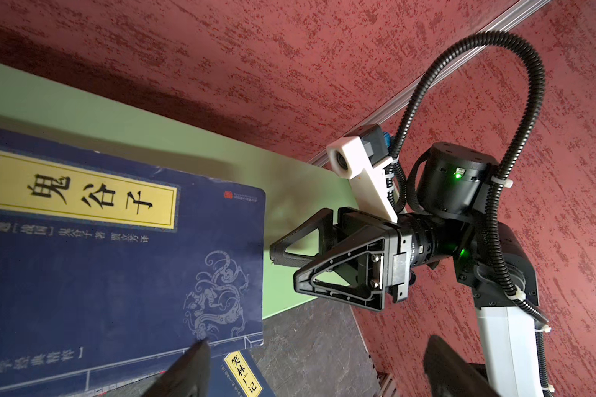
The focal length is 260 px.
<question>If horizontal pixel positions are counted from the image's left edge, is the book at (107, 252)'s value larger or smaller than the gripper's?</question>
<answer>Smaller</answer>
<question>Which side of the image, left or right, is farther from the book?</question>
<answer>Right</answer>
